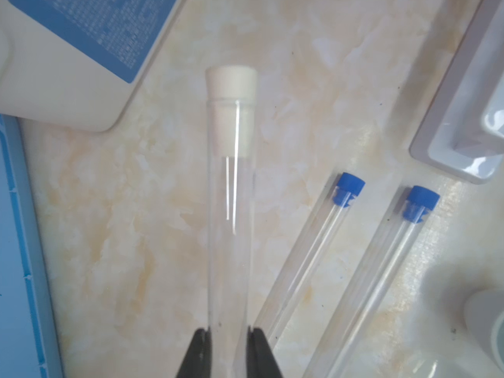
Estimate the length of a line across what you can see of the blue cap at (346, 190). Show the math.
True size ~ 2.2 cm
Opposite edges: (338, 205), (355, 176)
Size in pixels = sqrt((355 - 338)**2 + (205 - 176)**2) = 34 px
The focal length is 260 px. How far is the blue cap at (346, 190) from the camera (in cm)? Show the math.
Depth = focal length * true size / size in pixels = 260 * 2.2 / 34 = 16.8 cm
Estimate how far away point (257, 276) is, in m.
0.199
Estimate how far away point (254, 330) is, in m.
0.091
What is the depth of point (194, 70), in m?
0.208
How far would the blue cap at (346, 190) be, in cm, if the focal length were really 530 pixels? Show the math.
Depth = focal length * true size / size in pixels = 530 * 2.2 / 34 = 34.3 cm
